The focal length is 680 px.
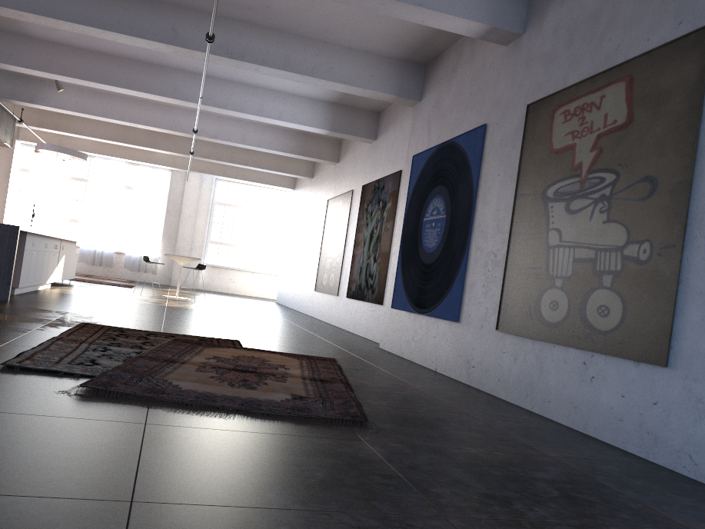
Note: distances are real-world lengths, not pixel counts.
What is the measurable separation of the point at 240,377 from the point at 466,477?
89.3 inches

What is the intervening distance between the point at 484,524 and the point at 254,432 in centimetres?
136

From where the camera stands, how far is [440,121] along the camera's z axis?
8580 mm

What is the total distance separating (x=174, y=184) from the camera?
22.5m

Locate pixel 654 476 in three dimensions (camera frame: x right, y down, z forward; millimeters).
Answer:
(1654, 1159, 3672)

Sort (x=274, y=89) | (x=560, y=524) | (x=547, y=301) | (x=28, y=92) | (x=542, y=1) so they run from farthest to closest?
(x=28, y=92), (x=274, y=89), (x=542, y=1), (x=547, y=301), (x=560, y=524)

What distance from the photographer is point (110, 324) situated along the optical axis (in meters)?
7.57

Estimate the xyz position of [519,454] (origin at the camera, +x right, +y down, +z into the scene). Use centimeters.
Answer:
(93, 106, 376)

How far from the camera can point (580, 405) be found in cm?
485

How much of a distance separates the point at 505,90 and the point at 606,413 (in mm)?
3606

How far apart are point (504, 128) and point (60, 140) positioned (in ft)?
51.5

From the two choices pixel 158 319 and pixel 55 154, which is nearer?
pixel 158 319

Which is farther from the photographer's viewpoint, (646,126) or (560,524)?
(646,126)

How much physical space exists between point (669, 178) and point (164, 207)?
1998 centimetres

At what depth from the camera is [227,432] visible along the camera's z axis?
333 cm

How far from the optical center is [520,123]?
6.43 m

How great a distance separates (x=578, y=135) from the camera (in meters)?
5.40

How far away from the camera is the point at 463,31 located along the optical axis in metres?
6.81

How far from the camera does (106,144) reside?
1934cm

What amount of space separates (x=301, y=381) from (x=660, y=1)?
145 inches

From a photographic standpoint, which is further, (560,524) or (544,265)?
(544,265)

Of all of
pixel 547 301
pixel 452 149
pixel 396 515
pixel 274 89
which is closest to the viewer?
pixel 396 515

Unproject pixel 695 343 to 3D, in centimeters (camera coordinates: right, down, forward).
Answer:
(198, 46, 389)
